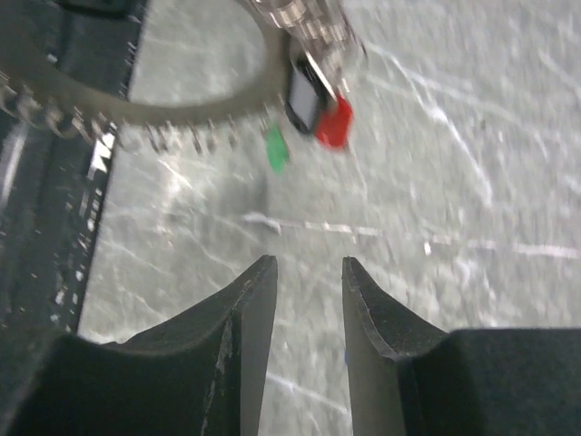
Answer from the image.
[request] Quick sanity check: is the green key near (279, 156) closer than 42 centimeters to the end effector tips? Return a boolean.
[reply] true
